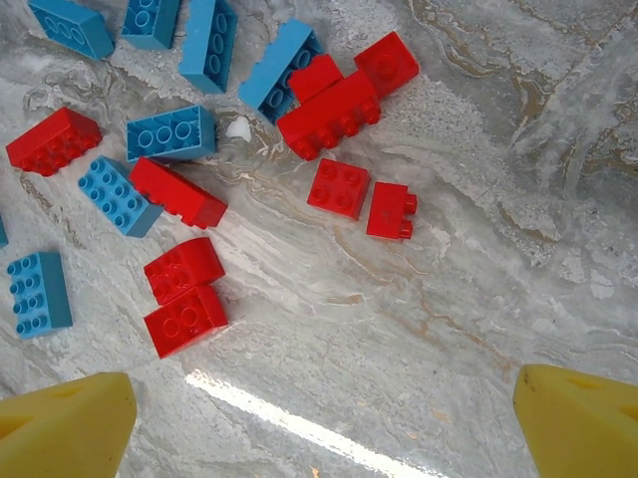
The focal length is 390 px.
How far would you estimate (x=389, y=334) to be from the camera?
24.8 centimetres

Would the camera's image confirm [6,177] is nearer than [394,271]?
No

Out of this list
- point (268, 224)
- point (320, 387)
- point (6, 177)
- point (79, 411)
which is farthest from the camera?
point (6, 177)

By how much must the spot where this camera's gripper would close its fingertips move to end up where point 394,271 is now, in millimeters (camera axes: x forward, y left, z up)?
(158, -46, 15)

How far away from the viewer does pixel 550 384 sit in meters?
0.080

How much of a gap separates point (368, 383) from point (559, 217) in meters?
0.154

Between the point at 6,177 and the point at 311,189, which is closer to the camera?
the point at 311,189

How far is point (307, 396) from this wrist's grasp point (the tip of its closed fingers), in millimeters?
178

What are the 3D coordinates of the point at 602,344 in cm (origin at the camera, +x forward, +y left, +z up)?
(21.6, -15.8, -5.9)

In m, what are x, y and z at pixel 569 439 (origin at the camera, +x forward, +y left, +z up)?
(0.075, -0.049, -0.039)

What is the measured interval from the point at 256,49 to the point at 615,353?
30.9cm

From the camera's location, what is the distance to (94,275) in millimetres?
313

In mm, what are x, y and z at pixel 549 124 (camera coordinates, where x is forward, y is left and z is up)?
(236, -140, 70)

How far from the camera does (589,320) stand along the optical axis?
0.719 ft

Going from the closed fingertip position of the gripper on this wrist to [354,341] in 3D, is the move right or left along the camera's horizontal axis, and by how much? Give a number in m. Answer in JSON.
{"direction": "right", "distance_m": 0.021}

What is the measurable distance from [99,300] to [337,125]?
0.761ft

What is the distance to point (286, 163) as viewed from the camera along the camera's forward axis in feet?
0.915

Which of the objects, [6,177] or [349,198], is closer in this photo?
[349,198]

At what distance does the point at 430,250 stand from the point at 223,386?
0.171 metres

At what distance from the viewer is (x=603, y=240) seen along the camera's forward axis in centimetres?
22.1

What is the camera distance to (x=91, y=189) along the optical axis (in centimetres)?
29.9

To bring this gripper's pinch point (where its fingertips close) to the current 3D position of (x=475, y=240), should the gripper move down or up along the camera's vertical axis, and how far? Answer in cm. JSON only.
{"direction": "up", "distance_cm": 3.5}

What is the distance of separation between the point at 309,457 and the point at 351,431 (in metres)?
0.034

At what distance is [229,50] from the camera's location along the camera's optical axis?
297mm

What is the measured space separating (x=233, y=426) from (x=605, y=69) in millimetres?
330

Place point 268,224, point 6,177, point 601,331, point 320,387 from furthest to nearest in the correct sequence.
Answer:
point 6,177 → point 268,224 → point 320,387 → point 601,331

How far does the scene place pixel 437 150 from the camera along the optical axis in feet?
0.826
